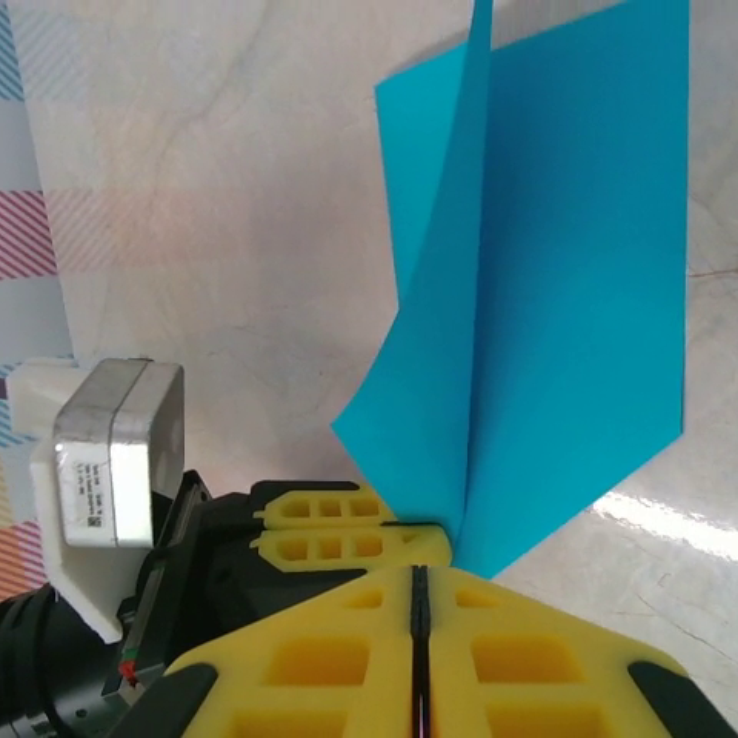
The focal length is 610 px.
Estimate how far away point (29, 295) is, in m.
0.621
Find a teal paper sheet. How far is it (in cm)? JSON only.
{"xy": [521, 385], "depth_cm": 17.1}
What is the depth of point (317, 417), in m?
0.268
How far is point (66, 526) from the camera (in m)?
0.154
